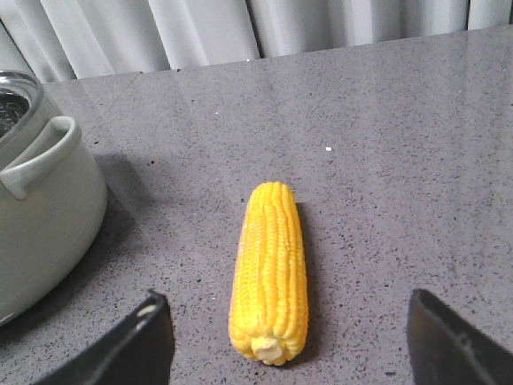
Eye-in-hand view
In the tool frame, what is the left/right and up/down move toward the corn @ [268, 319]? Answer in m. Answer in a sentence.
The gripper should go 0.010 m to the left and 0.085 m down.

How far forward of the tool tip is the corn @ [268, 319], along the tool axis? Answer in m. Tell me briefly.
0.120 m ahead.

